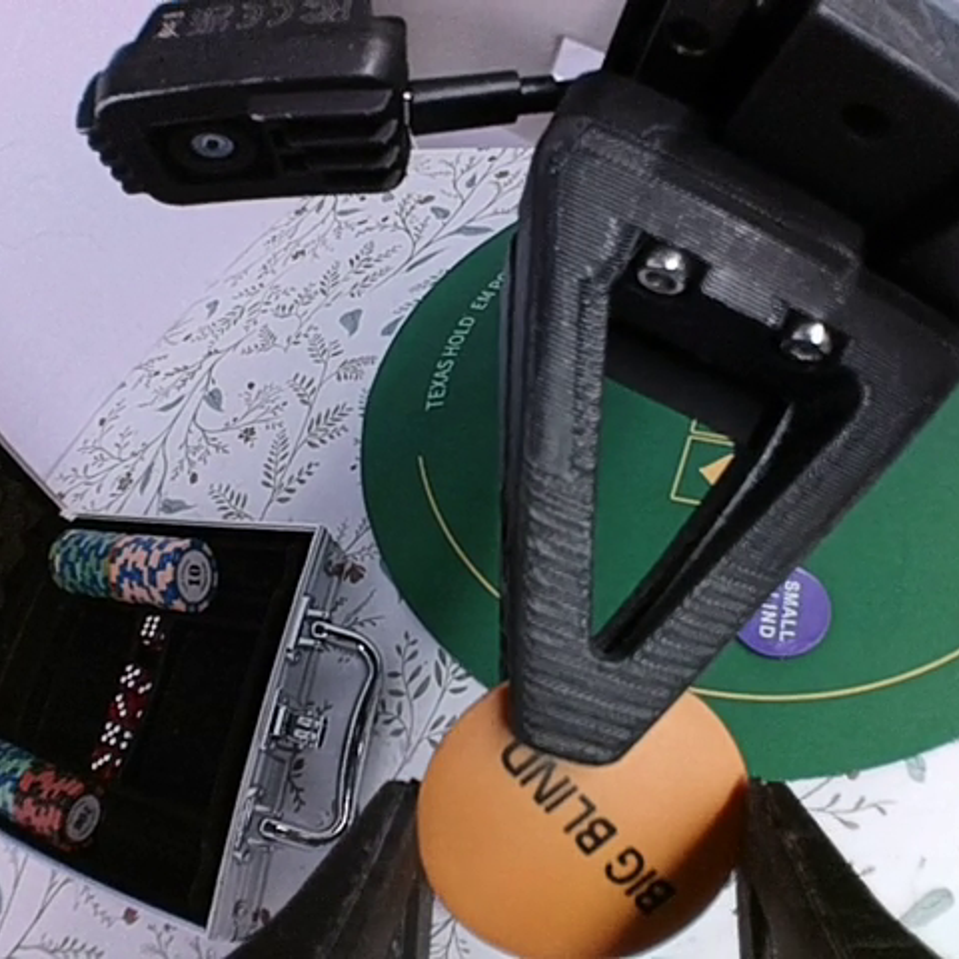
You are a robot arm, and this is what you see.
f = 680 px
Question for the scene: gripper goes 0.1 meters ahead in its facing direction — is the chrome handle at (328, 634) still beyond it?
Yep.

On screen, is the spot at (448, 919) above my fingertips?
Nope.

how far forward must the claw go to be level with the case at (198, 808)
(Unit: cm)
Around 9.9 centimeters forward.

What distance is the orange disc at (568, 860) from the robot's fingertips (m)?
Distance is 0.009 meters.

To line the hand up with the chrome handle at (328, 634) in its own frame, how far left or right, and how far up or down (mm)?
The gripper should go 119 millimeters to the left and 109 millimeters down.

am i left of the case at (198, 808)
Nope.

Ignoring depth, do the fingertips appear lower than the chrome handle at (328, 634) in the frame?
Yep.

